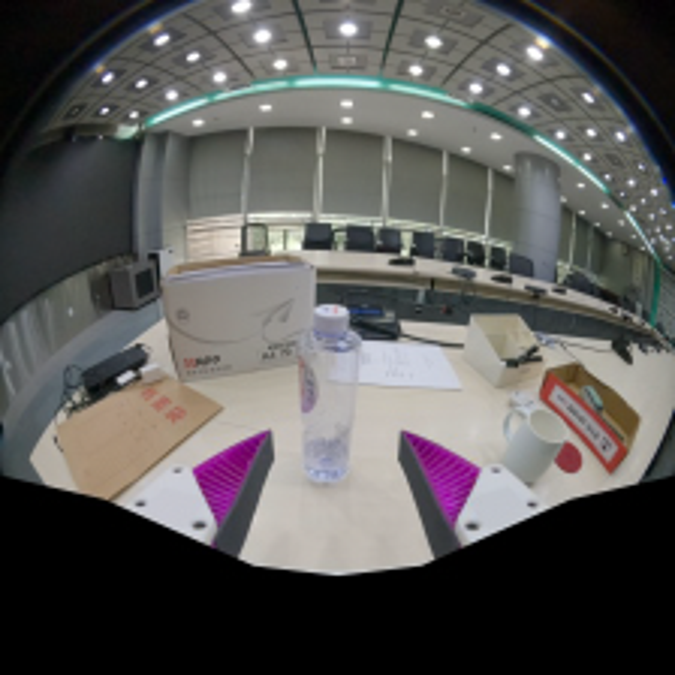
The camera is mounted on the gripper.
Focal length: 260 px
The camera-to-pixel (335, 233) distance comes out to 16.2ft.
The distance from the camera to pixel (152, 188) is 10.1ft.
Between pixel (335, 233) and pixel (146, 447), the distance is 16.9ft.
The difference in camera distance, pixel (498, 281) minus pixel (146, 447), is 5.2ft.
